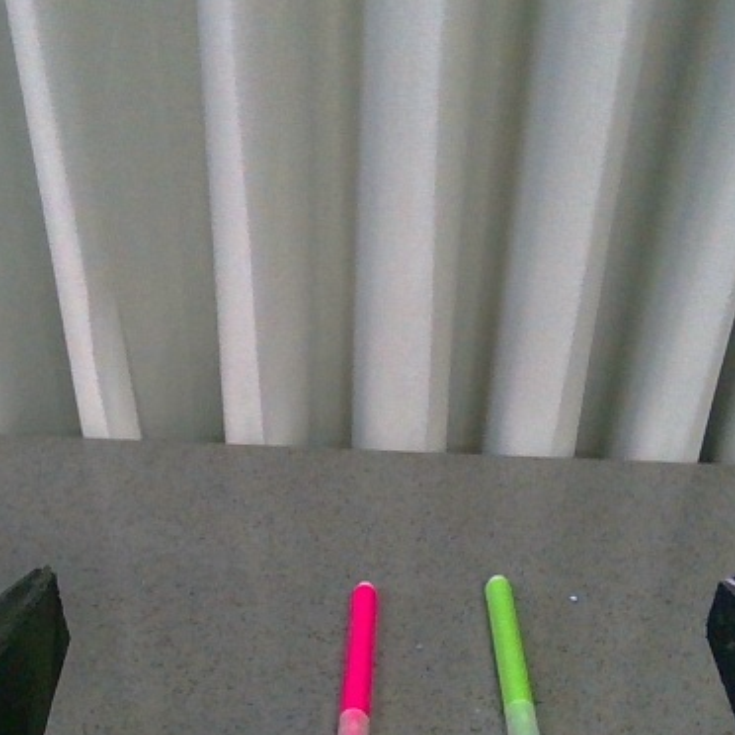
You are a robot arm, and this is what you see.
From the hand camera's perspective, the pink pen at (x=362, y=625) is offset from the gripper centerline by 26cm down.
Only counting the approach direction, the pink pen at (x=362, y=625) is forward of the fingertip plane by 26cm.
